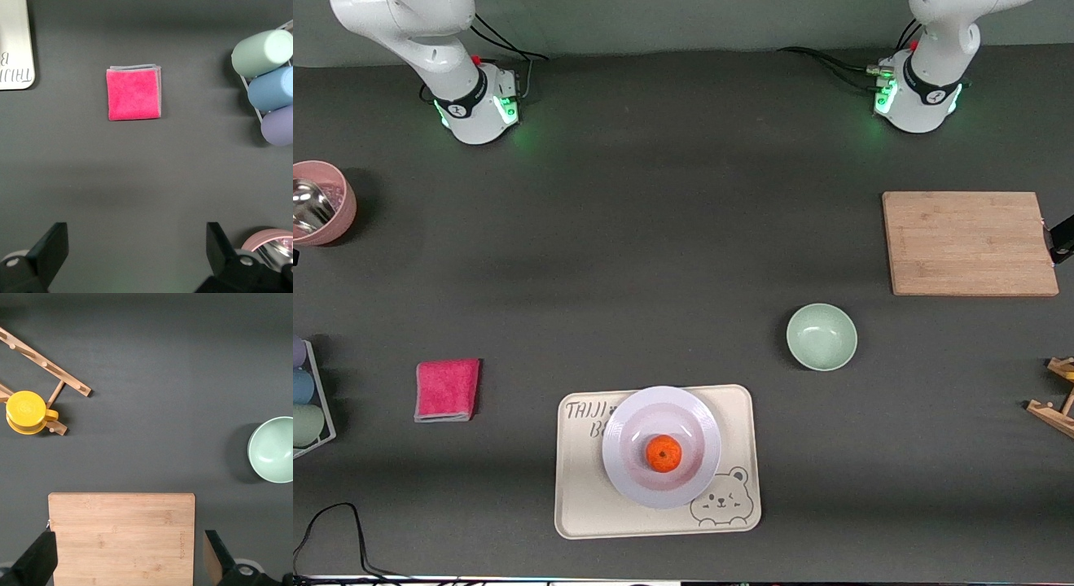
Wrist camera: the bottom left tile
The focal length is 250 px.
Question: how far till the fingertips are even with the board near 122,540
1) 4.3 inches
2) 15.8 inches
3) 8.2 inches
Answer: 2

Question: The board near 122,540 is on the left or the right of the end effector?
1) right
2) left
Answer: 2

